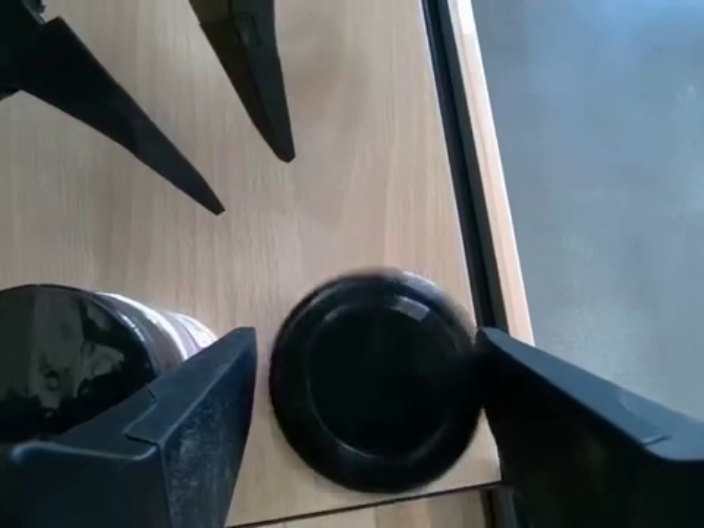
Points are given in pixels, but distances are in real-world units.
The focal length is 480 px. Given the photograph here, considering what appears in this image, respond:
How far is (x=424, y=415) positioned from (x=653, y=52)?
5.130 feet

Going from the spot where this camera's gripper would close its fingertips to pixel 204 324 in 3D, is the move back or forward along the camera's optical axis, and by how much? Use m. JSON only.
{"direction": "forward", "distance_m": 0.078}

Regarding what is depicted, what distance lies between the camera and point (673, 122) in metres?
1.279

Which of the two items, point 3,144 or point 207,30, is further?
point 3,144

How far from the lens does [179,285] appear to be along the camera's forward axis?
0.621 feet

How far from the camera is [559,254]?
1167mm

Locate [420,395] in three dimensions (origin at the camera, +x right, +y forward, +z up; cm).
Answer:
(1.3, 9.4, -2.6)

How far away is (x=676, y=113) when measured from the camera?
4.216ft

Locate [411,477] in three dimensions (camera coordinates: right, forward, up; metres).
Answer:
(0.011, 0.092, -0.041)

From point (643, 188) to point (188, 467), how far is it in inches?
55.39

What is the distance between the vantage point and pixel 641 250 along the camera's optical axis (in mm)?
1203

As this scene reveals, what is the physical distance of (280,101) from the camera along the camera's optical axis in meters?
0.154

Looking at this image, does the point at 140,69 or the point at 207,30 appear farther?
the point at 140,69

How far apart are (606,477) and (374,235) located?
148 mm

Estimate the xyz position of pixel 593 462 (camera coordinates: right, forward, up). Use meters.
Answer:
(0.034, 0.068, -0.028)

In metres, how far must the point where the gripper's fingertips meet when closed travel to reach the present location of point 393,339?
0.015

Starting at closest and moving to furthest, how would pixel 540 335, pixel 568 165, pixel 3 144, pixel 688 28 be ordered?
pixel 3 144, pixel 540 335, pixel 568 165, pixel 688 28

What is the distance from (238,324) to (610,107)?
1.351 metres

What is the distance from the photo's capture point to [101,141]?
0.194 m

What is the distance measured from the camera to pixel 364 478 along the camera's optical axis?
0.298ft

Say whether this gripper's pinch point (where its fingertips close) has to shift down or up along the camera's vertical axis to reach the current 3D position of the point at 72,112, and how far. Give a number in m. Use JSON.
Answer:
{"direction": "up", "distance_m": 0.059}

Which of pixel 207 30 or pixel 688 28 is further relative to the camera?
pixel 688 28

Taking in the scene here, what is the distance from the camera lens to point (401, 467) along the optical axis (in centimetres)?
9.2

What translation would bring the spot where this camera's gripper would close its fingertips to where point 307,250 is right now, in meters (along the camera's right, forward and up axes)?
(-0.023, 0.091, 0.025)

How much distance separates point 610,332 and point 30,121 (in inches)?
48.76

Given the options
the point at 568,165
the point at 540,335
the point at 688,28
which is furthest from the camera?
the point at 688,28

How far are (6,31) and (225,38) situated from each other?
0.198 ft
